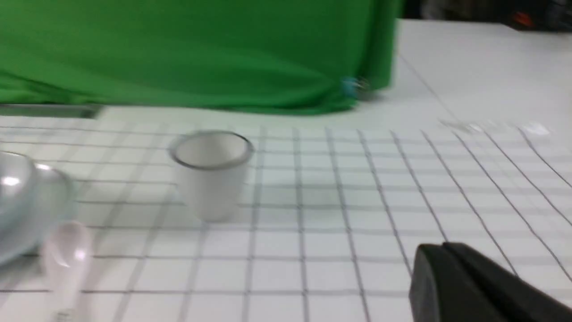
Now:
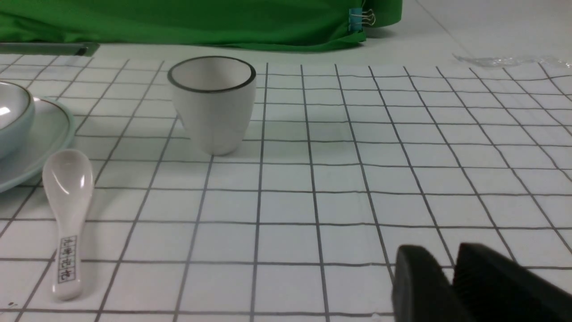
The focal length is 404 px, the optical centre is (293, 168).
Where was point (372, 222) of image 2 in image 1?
[357, 292]
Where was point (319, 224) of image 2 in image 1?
[307, 294]
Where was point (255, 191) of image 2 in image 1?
[246, 259]
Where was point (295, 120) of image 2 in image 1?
[287, 184]
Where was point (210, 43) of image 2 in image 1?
[208, 106]
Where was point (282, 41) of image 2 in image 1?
[277, 105]
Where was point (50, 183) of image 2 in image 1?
[48, 255]
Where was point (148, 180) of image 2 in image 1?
[143, 249]
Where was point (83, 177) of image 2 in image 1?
[80, 248]
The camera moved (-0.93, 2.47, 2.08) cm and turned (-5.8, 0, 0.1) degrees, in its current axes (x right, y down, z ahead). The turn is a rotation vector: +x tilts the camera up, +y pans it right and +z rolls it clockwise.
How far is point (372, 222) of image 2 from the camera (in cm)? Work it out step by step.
In image 1: (357, 292)
Lens distortion: small
Corrected for the turn = (357, 292) rotated by (5.8, 0, -0.1) degrees = (356, 248)
Parallax in y = 248 - 222 = 26 px
Pixels from centre = 248 - 168 = 80 px
Depth = (focal length * move down - pixels from centre * move ahead) / parallax = (404 * 2.47 - 80 * 2.08) / 26 = (997.88 - 166.4) / 26 = 831.48 / 26 = 32.0 cm
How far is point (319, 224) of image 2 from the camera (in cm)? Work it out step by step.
In image 1: (307, 294)
Lens distortion: small
Corrected for the turn = (307, 294) rotated by (5.8, 0, -0.1) degrees = (307, 250)
Parallax in y = 250 - 224 = 26 px
Pixels from centre = 250 - 168 = 82 px
Depth = (focal length * move down - pixels from centre * move ahead) / parallax = (404 * 2.47 - 82 * 2.08) / 26 = (997.88 - 170.56) / 26 = 827.32 / 26 = 31.8 cm
